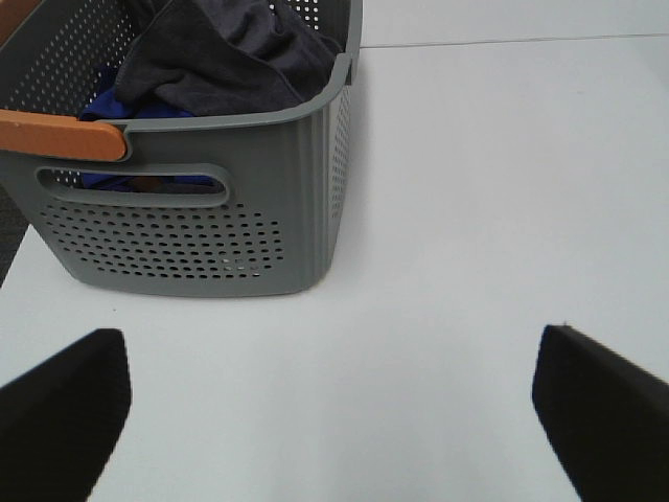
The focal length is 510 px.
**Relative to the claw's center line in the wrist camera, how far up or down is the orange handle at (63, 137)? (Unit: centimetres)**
up 1.7 cm

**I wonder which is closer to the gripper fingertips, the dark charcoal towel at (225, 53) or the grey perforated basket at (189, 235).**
the grey perforated basket

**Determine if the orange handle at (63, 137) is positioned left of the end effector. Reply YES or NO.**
YES

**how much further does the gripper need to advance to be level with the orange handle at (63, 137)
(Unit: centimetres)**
about 18.9 cm

